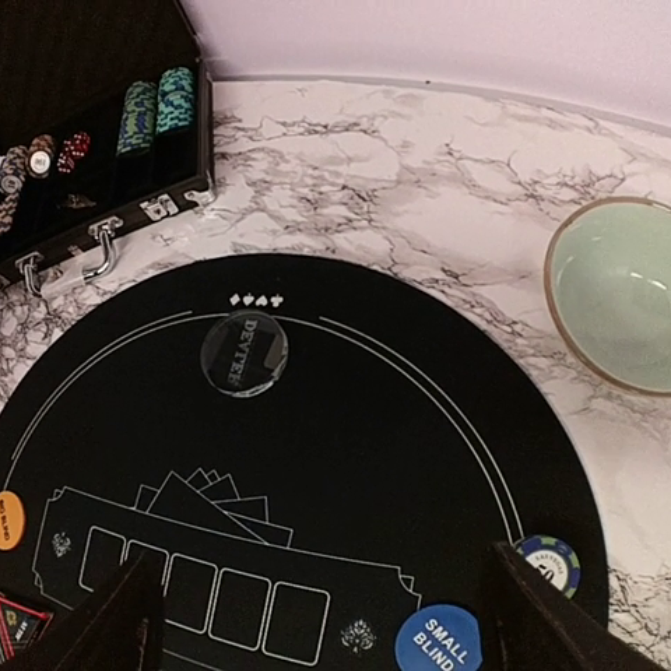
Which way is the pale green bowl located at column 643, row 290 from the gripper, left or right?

Right.

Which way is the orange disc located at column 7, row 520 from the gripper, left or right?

Left.

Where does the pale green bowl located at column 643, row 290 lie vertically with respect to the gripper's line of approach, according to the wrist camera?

Up by 5 millimetres.

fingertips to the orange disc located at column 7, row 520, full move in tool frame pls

Left by 250 millimetres, then down by 186 millimetres, then forward by 156 millimetres.

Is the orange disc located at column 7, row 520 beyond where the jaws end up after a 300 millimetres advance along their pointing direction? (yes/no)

No.

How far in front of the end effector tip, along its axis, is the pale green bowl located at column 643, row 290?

Approx. 165 millimetres.

